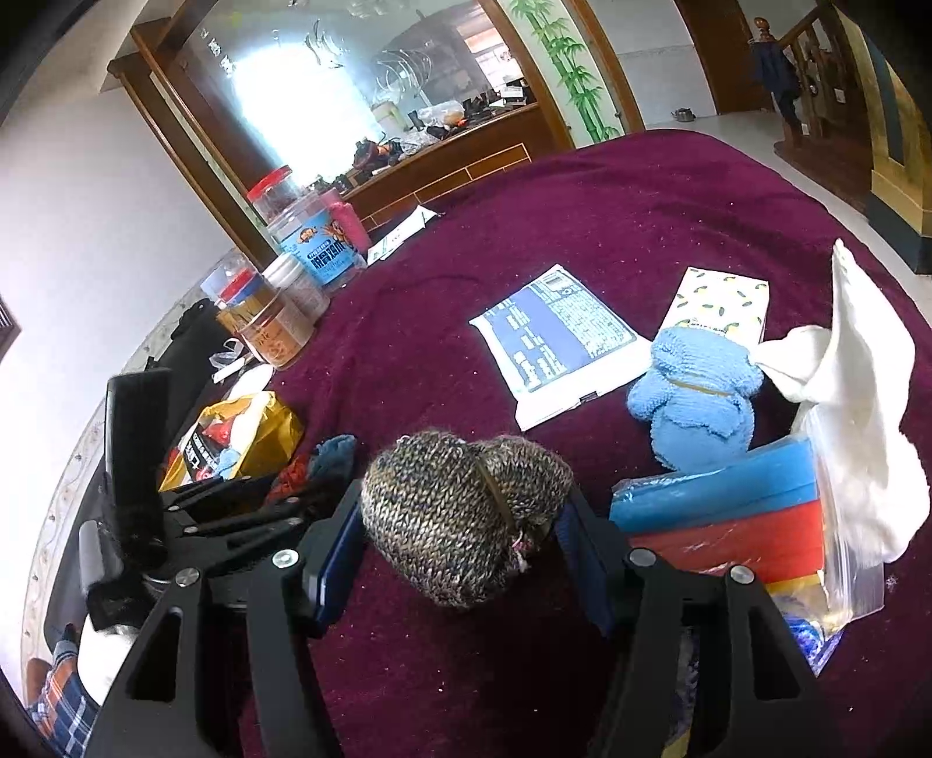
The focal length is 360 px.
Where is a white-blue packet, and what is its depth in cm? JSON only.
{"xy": [554, 339], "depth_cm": 20.3}
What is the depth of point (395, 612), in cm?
15.2
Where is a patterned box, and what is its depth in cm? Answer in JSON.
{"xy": [723, 304], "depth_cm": 14.8}
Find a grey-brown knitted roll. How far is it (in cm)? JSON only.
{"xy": [461, 513], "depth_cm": 9.3}
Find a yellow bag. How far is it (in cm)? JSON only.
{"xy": [257, 432], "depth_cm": 26.2}
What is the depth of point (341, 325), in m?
0.433
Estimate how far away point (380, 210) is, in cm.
117.2
